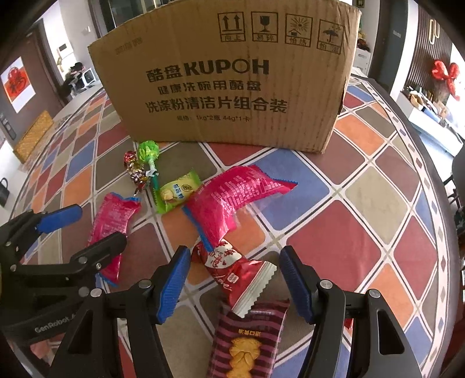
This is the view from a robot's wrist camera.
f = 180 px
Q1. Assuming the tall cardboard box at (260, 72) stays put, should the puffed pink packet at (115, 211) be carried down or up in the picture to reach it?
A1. Up

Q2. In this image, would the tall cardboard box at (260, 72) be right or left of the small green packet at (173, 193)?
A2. Right

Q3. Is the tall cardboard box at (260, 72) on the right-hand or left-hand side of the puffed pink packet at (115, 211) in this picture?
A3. Right

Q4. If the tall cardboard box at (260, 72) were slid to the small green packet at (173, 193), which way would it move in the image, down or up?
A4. Down

